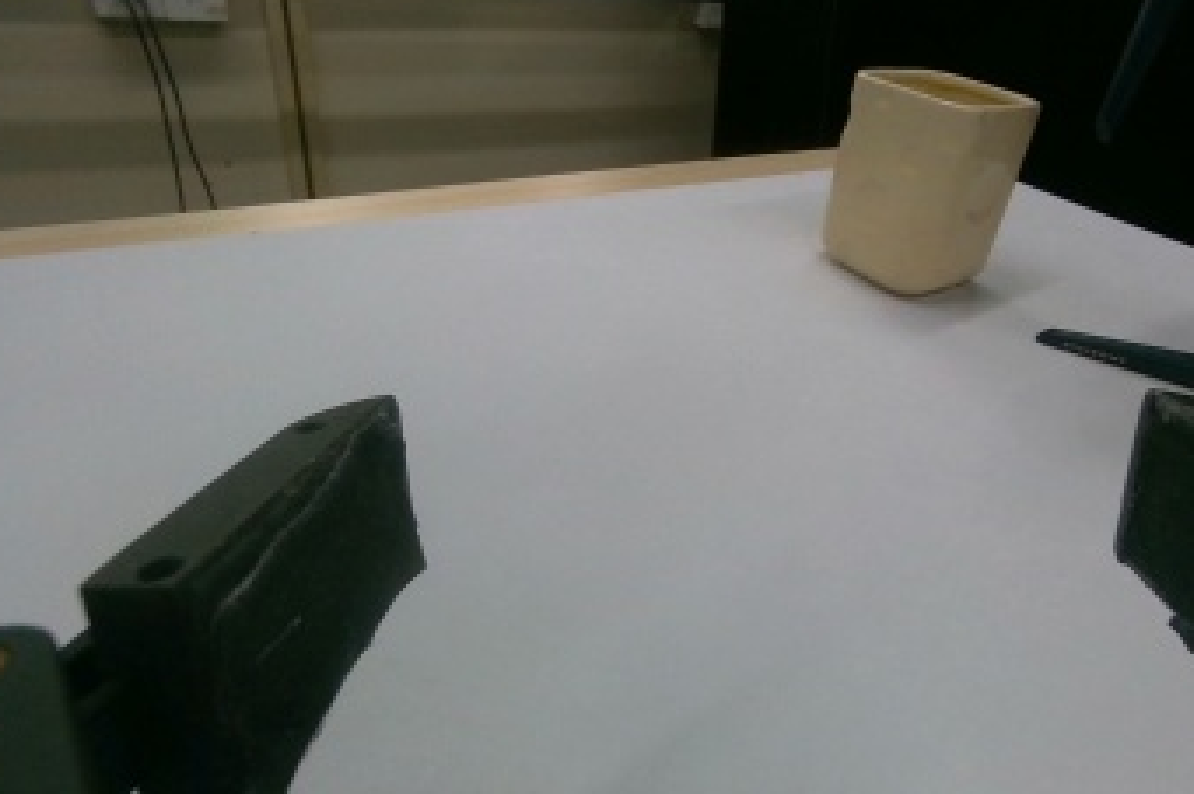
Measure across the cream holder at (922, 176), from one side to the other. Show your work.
Actual span ≈ 9.8 cm
Edge pixels: (839, 158), (1006, 208)
Span in the image = √((1006 - 839)² + (208 - 158)²) = 174 px
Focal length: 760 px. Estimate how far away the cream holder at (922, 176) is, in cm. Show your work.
Depth = focal length · actual span / span in the image = 760 · 9.8 / 174 = 42.8 cm
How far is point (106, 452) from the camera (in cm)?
25.0
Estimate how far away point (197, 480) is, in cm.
24.4
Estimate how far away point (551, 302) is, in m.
0.38
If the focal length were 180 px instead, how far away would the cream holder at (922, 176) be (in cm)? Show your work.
Depth = focal length · actual span / span in the image = 180 · 9.8 / 174 = 10.1 cm
